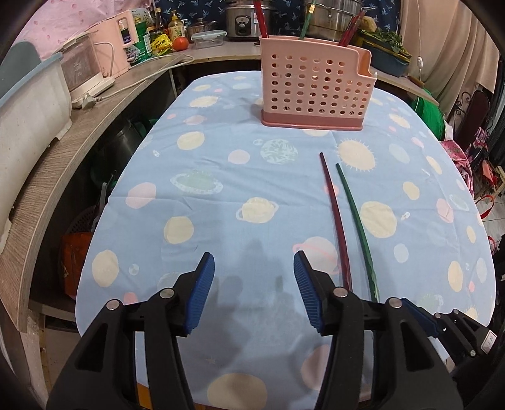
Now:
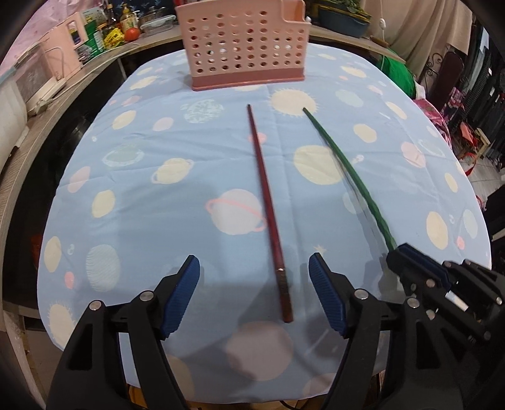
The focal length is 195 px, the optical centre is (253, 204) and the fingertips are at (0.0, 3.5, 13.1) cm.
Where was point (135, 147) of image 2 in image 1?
[210, 176]
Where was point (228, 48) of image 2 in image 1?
[304, 91]
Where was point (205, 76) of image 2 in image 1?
[278, 113]
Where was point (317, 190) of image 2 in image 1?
[376, 242]
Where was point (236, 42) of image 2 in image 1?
[313, 87]
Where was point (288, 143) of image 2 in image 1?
[355, 198]
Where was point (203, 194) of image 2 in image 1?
[288, 237]
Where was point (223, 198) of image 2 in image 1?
[307, 244]
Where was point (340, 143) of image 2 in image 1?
[393, 200]
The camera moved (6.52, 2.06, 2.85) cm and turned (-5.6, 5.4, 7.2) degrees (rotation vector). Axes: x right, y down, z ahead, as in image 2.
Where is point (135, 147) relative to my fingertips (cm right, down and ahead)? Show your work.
Same point in image 1: (210, 176)
Lens distortion: too large to triangulate
Estimated depth ≈ 20.1 cm
Right of the camera ≈ -14.6 cm
Down from the camera ≈ -7.1 cm
Offset = (right, down, depth) − fingertips = (-14.6, -7.1, 20.1) − (0.0, 3.5, 13.1) = (-14.6, -10.6, 7.0) cm
If I closed now, would that point be between the fingertips? no
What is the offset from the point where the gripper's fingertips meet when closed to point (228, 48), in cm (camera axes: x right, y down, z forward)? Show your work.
Same point in image 1: (304, 91)
Lens distortion: too large to triangulate
Estimated depth ≈ 20.3 cm
Right of the camera ≈ -3.5 cm
Down from the camera ≈ -21.7 cm
Offset = (right, down, depth) − fingertips = (-3.5, -21.7, 20.3) − (0.0, 3.5, 13.1) = (-3.5, -25.2, 7.2) cm
If I closed now, would that point be between the fingertips? no
